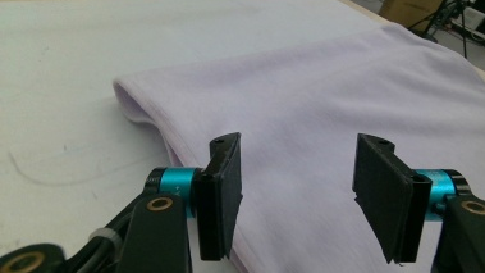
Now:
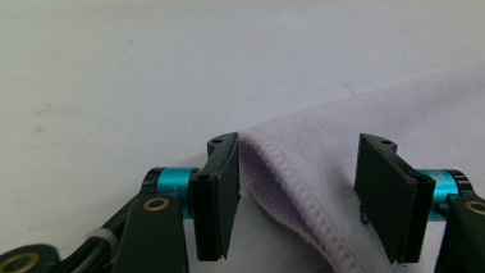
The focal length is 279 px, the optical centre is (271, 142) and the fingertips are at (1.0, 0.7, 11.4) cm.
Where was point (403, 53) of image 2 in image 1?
[255, 45]
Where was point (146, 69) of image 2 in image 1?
[58, 63]
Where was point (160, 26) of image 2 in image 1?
[70, 39]
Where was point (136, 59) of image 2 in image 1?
[51, 58]
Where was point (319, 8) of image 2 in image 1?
[195, 23]
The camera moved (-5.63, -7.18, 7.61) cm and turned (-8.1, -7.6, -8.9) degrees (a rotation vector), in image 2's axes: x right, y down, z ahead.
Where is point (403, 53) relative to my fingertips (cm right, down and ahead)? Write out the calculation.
In image 1: (255, 45)
Lens distortion: small
Without the rotation = (255, 45) rotated by (8.1, 7.6, 8.9) degrees = (312, -1)
Parallax in x = 312 − 403 = -91 px
Pixels from centre = 312 − 271 = 41 px
Depth = (focal length × move right − pixels from centre × move ahead) / parallax = (279 × (-5.63) − 41 × 7.61) / (-91) = (-1570.77 − 312.01) / (-91) = -1882.78 / (-91) = 20.7 cm
Right of the camera = (x − centre x) × depth / focal length = (403 − 271) × 20.7 / 279 = 9.8 cm
Down from the camera = (y − centre y) × depth / focal length = (53 − 142) × 20.7 / 279 = -6.6 cm
Offset = (right, down, depth) − fingertips = (9.8, -6.6, 20.7) − (1.0, 0.7, 11.4) = (8.8, -7.3, 9.3) cm
Between the fingers? no
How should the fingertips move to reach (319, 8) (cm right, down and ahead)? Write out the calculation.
In image 1: (195, 23)
Lens distortion: small
Without the rotation = (195, 23) rotated by (8.1, 7.6, 8.9) degrees = (253, -32)
Parallax in x = 253 − 319 = -66 px
Pixels from centre = 253 − 271 = -18 px
Depth = (focal length × move right − pixels from centre × move ahead) / parallax = (279 × (-5.63) − (-18) × 7.61) / (-66) = (-1570.77 − (-136.98)) / (-66) = -1433.79 / (-66) = 21.7 cm
Right of the camera = (x − centre x) × depth / focal length = (319 − 271) × 21.7 / 279 = 3.7 cm
Down from the camera = (y − centre y) × depth / focal length = (8 − 142) × 21.7 / 279 = -10.4 cm
Offset = (right, down, depth) − fingertips = (3.7, -10.4, 21.7) − (1.0, 0.7, 11.4) = (2.7, -11.1, 10.3) cm
Between the fingers? no
